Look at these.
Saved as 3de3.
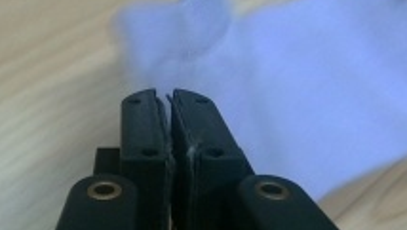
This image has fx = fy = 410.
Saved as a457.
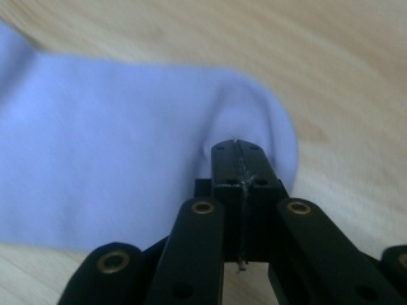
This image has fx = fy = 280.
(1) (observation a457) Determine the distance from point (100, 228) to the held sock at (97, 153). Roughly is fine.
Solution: roughly 31 mm
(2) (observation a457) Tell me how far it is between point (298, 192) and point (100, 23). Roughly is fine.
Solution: roughly 123 mm
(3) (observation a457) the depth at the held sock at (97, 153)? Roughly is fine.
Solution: roughly 117 mm
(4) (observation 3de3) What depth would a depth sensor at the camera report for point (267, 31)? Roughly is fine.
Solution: roughly 185 mm
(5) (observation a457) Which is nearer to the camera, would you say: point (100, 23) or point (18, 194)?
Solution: point (18, 194)
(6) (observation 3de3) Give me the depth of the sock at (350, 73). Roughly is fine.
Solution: roughly 182 mm
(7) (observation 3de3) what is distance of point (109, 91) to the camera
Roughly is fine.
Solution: roughly 158 mm
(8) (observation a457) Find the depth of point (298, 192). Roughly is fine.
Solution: roughly 120 mm
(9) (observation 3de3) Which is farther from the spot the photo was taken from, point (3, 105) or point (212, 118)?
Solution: point (3, 105)
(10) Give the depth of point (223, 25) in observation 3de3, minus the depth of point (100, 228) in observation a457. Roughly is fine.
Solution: 69 mm
